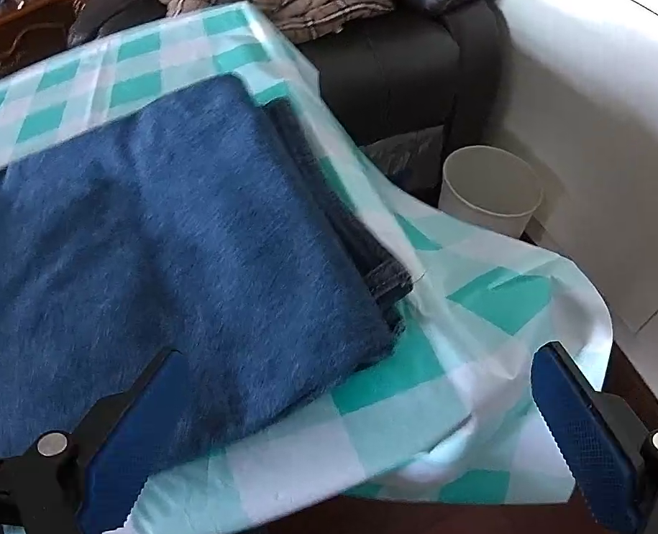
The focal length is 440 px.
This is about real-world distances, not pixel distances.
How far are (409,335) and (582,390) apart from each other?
13.9cm

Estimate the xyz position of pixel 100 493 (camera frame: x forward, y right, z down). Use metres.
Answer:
(0.079, -0.050, 0.050)

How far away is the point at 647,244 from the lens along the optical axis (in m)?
0.706

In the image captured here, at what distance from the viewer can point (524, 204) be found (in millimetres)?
916

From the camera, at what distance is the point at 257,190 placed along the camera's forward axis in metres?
0.242

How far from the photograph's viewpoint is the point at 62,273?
0.788 feet

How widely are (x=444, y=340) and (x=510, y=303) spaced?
0.206 feet

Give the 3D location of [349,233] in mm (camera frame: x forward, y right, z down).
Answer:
(226, 11, -17)

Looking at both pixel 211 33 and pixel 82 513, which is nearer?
pixel 82 513

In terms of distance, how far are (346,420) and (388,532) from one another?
2.260ft

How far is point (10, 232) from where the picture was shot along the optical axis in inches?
10.33

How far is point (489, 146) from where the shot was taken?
1.042m

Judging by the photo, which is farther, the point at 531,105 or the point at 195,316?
the point at 531,105

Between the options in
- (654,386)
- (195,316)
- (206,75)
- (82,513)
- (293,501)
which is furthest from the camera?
(654,386)

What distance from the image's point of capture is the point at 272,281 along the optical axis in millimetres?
216

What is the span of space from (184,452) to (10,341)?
0.443ft

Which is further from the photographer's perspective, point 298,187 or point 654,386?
point 654,386

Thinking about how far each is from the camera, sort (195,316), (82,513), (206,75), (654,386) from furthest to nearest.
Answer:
(654,386) > (206,75) > (195,316) > (82,513)

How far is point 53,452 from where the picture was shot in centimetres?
8.2

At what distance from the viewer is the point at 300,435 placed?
0.638 ft

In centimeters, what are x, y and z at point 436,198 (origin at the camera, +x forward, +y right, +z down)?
(107.4, 26.4, -16.8)

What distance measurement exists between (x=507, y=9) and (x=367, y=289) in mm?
914

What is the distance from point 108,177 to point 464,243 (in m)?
0.266
